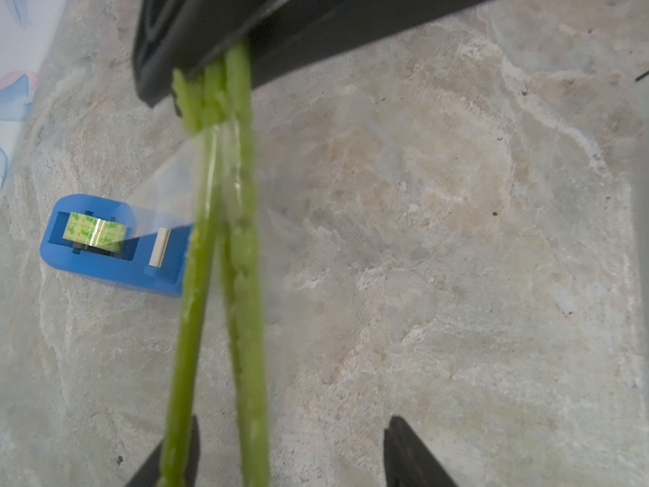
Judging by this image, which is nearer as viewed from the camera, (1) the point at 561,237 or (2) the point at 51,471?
(1) the point at 561,237

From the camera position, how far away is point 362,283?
0.221 metres

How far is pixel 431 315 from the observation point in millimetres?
207

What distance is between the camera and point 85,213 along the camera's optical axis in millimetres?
226

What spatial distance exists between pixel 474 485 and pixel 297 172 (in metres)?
0.203

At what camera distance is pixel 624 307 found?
189 mm

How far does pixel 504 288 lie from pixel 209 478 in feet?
0.689

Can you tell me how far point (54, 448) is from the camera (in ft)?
0.790

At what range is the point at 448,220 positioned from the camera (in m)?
0.219

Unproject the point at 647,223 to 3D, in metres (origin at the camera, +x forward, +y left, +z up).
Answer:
(0.195, -0.168, 0.010)

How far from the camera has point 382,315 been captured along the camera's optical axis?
213mm

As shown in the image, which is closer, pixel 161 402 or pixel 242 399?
pixel 242 399

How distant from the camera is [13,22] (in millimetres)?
354

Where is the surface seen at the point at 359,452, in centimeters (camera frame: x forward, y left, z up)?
(19.8, -1.9, -11.2)

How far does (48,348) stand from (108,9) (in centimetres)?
34.1

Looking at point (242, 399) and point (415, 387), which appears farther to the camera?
point (415, 387)

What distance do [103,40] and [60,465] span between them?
0.380 meters

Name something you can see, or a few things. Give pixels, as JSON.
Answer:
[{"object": "clear tape strip", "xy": [165, 181]}]
